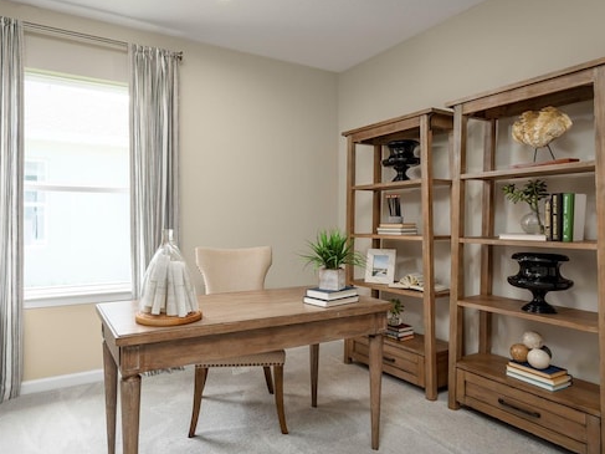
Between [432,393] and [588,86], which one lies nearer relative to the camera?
[588,86]

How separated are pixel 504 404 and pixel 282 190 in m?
2.38

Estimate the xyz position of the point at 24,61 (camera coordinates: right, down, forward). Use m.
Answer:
(-1.85, -1.10, 2.72)

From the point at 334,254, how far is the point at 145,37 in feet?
7.71

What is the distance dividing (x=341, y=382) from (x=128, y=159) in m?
2.29

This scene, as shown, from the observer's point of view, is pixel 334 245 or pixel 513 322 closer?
pixel 334 245

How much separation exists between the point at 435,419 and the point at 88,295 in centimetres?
245

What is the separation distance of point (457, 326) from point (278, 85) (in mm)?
2539

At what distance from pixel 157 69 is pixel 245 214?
134 centimetres

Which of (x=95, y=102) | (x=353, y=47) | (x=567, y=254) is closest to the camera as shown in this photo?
(x=567, y=254)

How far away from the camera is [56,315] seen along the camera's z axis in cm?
284

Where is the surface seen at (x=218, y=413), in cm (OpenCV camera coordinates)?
(-51, 113, 249)

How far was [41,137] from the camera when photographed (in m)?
2.87

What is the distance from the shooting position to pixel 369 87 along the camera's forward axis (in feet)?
12.9

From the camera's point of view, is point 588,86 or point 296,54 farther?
point 296,54

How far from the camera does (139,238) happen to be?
10.1 feet

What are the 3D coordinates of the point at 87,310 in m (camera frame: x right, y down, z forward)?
(-1.57, 0.61, 2.96)

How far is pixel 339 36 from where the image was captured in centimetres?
344

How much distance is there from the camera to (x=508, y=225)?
2828mm

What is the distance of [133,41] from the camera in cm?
313

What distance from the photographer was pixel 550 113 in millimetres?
2338

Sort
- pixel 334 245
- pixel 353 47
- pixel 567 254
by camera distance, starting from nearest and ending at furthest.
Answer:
pixel 334 245
pixel 567 254
pixel 353 47

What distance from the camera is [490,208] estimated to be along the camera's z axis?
2.83 meters
